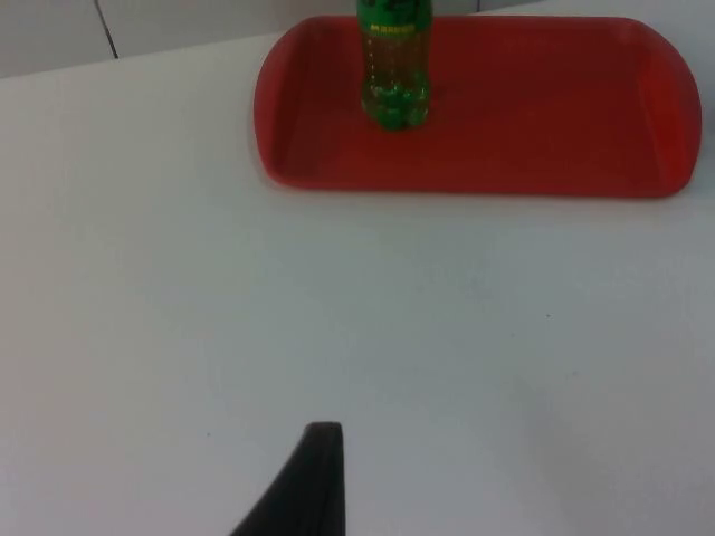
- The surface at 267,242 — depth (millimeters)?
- 543 mm
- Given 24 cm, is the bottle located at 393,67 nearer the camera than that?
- No
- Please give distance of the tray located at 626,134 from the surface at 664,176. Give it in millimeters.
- 61 mm
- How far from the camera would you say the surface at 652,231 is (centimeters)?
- 53.6 cm
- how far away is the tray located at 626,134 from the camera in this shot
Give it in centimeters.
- 60.3 cm
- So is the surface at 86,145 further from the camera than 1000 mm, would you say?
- No
